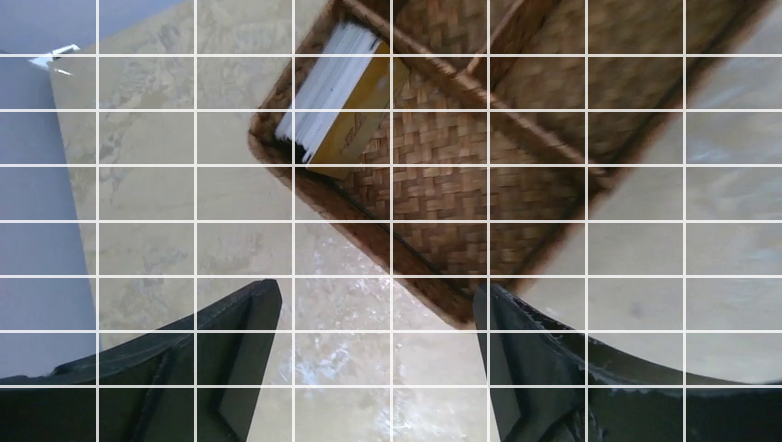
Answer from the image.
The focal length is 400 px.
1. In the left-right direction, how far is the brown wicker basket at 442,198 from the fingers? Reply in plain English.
Roughly 4.2 centimetres right.
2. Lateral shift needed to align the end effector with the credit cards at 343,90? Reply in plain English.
Close to 2.7 centimetres left.
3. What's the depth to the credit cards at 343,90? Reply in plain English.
I'd estimate 25.5 centimetres.
